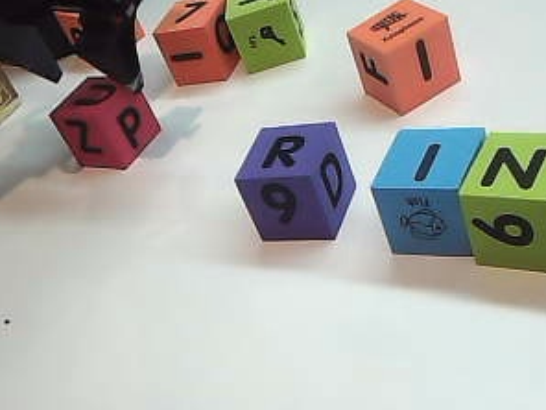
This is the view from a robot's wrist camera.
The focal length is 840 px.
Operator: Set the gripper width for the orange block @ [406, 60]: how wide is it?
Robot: 3 in
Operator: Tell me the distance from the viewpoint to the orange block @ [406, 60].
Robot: 22 in
